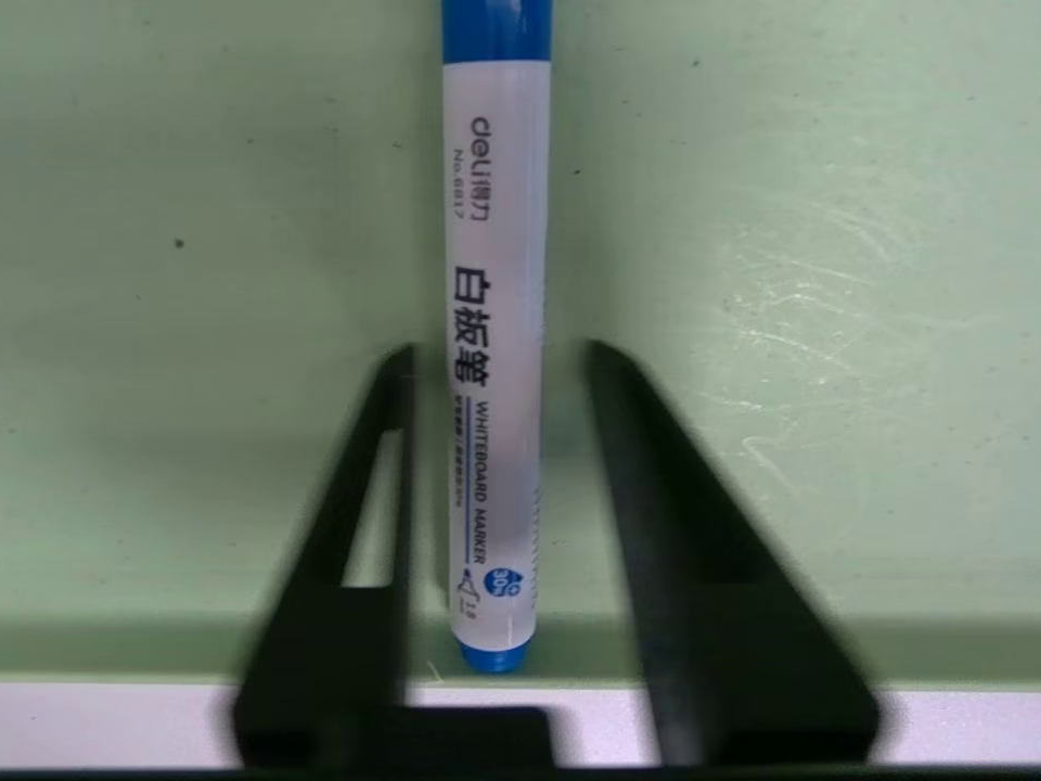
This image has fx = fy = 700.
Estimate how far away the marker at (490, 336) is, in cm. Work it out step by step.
Actual size ≈ 1.5 cm
Endpoints: (448, 336), (543, 336)
Size in pixels = 543 - 448 = 95 px
Distance from the camera = focal length · actual size / size in pixels = 700 · 1.5 / 95 = 11.1 cm
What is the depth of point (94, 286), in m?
0.124
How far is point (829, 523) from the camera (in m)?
0.136
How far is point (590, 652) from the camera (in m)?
0.142
